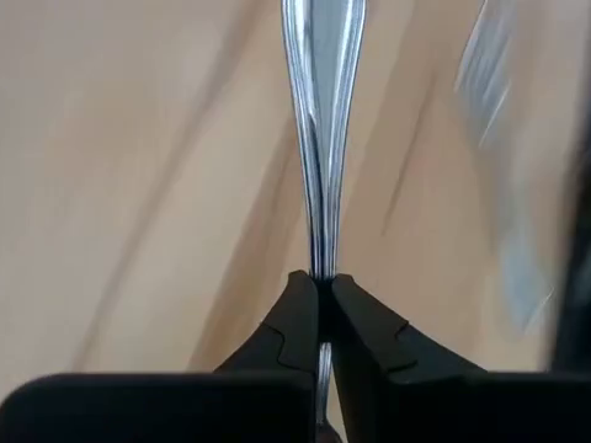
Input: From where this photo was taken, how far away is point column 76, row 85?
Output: Approximately 7.4 inches.
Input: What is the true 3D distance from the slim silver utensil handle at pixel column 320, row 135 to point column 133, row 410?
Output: Approximately 2.9 inches.
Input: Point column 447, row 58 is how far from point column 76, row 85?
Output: Approximately 8.5 inches.
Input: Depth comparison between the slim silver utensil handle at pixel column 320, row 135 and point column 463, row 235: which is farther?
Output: Point column 463, row 235.
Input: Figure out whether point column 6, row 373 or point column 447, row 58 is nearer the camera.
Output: Point column 6, row 373.
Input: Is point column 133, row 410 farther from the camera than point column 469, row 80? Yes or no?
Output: No.
